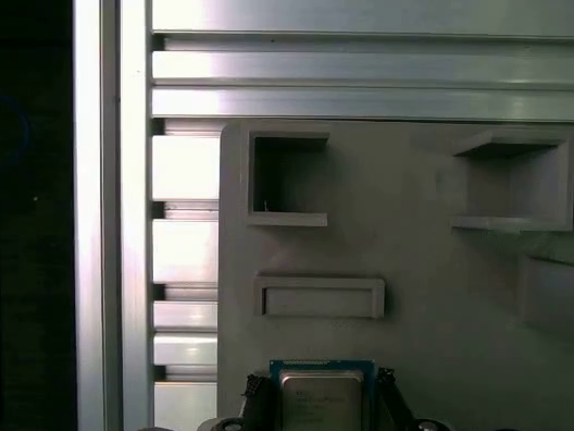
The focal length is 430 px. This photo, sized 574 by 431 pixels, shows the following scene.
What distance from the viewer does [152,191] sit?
8.25 inches

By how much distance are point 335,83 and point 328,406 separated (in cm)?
14.3

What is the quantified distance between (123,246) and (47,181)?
98.9 centimetres

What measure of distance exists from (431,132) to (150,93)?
134 millimetres

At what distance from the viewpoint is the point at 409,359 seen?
7.91 inches

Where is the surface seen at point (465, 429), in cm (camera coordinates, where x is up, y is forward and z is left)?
(-10.3, 20.2, -8.6)

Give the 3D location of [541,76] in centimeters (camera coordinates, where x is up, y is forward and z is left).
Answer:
(6.7, 20.4, -12.3)

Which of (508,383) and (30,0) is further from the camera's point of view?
(30,0)

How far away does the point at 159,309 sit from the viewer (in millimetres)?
210

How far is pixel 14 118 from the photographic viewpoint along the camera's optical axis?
1.053 meters

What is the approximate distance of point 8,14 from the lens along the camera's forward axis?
41.08 inches

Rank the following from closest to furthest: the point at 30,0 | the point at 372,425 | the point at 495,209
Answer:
the point at 372,425 < the point at 495,209 < the point at 30,0

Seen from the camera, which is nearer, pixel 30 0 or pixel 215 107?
pixel 215 107

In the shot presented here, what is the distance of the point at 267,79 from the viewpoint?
0.678 feet

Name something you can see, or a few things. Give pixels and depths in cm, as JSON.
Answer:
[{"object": "cpu", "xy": [321, 415], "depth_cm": 14.4}, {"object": "grey moulded tray", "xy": [438, 305], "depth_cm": 20.0}]

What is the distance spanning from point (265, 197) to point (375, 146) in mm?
56

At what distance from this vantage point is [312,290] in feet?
0.629

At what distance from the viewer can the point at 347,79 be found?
20.6 cm
